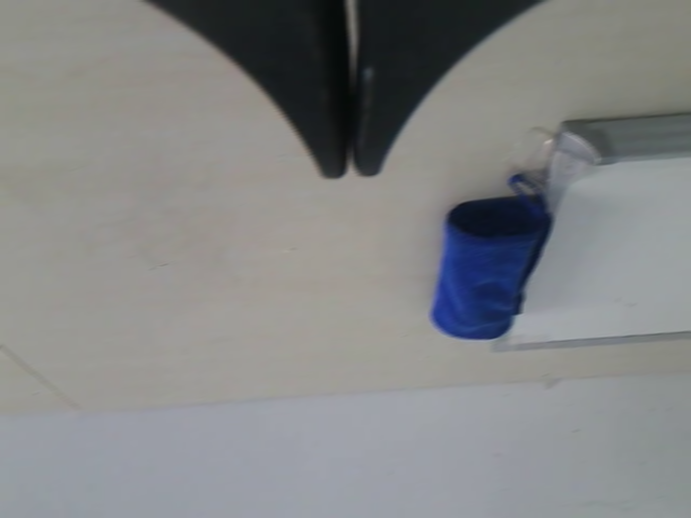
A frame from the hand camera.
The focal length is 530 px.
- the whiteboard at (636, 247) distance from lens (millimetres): 448
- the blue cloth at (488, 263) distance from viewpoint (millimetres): 404
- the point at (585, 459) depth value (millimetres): 610
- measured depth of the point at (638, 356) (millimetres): 625
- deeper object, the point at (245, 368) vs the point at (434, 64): point at (245, 368)
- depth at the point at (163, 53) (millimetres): 289
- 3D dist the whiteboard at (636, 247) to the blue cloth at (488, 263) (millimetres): 142
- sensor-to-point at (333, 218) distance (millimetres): 403
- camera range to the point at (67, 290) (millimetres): 463
